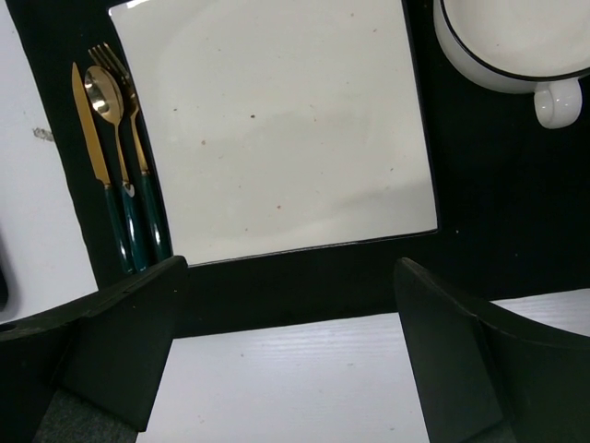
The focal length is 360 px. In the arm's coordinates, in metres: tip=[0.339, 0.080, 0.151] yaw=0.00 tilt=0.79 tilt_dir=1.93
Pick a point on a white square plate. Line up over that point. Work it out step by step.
White square plate: pixel (277, 129)
Where the gripper would land: (350, 223)
Gap right in the image ≈ -0.057 m
Gap up in the image ≈ 0.066 m
Image right, in the arm's axes = (cos(yaw), sin(yaw)) = (cos(0.00), sin(0.00)) = (1.000, 0.000)
Image up, in the arm's axes = (-sin(yaw), cos(yaw)) = (0.000, 1.000)
Move = gap right · image right + gap up · image up = -0.057 · (1.000, 0.000) + 0.066 · (0.000, 1.000) = (-0.057, 0.066) m
Goal = tip + move = (0.339, 0.080) + (-0.057, 0.066) = (0.282, 0.146) m
Length of the move = √((-0.057)² + 0.066²) = 0.087 m
Lined up before the move (within 0.02 m)? 0.087 ≥ 0.02, so no
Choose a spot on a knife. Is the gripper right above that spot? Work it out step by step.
Knife: pixel (88, 121)
Where the gripper would land: (350, 223)
Gap right in the image ≈ -0.246 m
Gap up in the image ≈ 0.080 m
Image right, in the arm's axes = (cos(yaw), sin(yaw)) = (cos(0.00), sin(0.00)) = (1.000, 0.000)
Image up, in the arm's axes = (-sin(yaw), cos(yaw)) = (0.000, 1.000)
Move = gap right · image right + gap up · image up = -0.246 · (1.000, 0.000) + 0.080 · (0.000, 1.000) = (-0.246, 0.080) m
Goal = tip + move = (0.339, 0.080) + (-0.246, 0.080) = (0.093, 0.160) m
Length of the move = √((-0.246)² + 0.080²) = 0.259 m
Lined up (within 0.02 m)? 0.259 ≥ 0.02, so no
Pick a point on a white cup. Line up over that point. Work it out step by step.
White cup: pixel (516, 47)
Where the gripper would land: (350, 223)
Gap right in the image ≈ 0.097 m
Gap up in the image ≈ 0.110 m
Image right, in the arm's axes = (cos(yaw), sin(yaw)) = (cos(0.00), sin(0.00)) = (1.000, 0.000)
Image up, in the arm's axes = (-sin(yaw), cos(yaw)) = (0.000, 1.000)
Move = gap right · image right + gap up · image up = 0.097 · (1.000, 0.000) + 0.110 · (0.000, 1.000) = (0.097, 0.110) m
Goal = tip + move = (0.339, 0.080) + (0.097, 0.110) = (0.436, 0.190) m
Length of the move = √(0.097² + 0.110²) = 0.147 m
Lined up before the move (within 0.02 m)? 0.147 ≥ 0.02, so no
